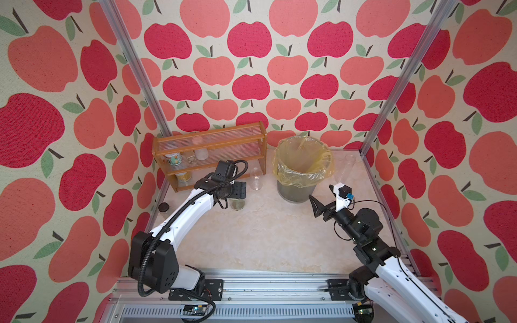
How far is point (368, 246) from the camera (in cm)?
57.9
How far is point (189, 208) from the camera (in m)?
0.510
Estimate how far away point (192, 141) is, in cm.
89.8
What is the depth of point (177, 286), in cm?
54.1
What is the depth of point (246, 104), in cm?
104.5
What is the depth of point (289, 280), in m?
0.793
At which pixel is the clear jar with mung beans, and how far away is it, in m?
(256, 173), 0.993 m
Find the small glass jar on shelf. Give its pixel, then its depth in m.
(192, 160), 0.964 m
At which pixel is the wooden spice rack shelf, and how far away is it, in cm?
(177, 156), 93.0 cm
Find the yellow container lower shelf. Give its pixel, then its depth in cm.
(185, 176), 102.3 cm
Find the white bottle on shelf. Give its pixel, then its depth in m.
(201, 154), 0.971 m
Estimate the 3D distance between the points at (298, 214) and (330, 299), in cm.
35.4
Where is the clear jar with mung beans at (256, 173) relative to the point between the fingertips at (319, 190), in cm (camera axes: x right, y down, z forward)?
-23.9, -5.8, 25.8
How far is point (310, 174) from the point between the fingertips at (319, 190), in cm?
7.7
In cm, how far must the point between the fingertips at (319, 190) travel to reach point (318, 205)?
9.2
